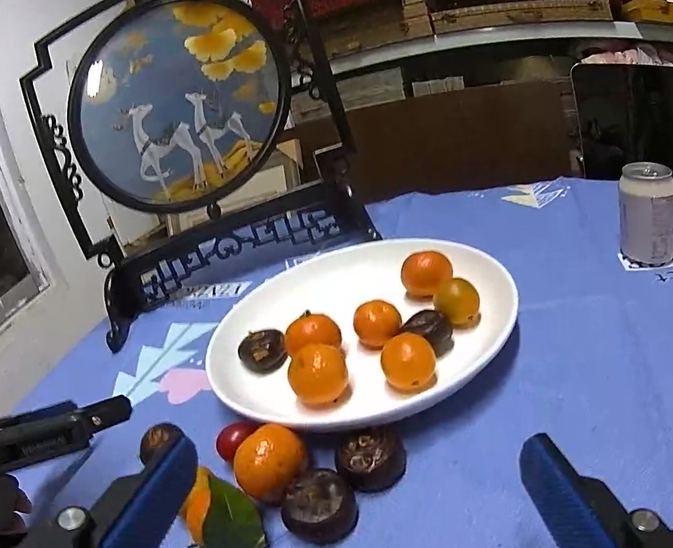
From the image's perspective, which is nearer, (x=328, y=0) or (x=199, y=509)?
(x=199, y=509)

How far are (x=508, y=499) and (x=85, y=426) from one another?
236 mm

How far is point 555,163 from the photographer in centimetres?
96.7

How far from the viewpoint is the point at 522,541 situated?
0.461ft

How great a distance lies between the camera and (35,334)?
3.506 feet

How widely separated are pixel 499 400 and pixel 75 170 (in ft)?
1.867

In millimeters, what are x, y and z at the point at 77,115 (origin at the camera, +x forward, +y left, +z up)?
(426, 352, 227)

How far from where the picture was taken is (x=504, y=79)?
99.7cm

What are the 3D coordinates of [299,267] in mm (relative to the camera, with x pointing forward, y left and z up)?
(427, 40, 7)

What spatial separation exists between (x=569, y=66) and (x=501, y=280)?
40.91 inches

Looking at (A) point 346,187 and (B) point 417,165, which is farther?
(B) point 417,165

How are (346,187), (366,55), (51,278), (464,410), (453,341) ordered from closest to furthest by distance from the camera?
(464,410)
(453,341)
(346,187)
(366,55)
(51,278)

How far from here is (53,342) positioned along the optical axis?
1.127m

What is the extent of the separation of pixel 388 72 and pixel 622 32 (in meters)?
0.730

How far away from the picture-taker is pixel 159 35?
41.0 cm

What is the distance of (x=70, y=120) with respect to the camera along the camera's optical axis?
0.423m

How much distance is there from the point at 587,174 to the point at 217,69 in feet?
3.024

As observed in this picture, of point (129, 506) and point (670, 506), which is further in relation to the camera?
point (670, 506)

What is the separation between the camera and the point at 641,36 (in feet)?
2.348

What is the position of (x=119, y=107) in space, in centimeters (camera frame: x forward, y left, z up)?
(43.6, 28.6, 22.7)

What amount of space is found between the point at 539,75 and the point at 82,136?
1113 mm

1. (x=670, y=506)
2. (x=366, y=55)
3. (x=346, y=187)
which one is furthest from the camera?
(x=366, y=55)

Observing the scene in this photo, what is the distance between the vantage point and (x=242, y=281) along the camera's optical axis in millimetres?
534
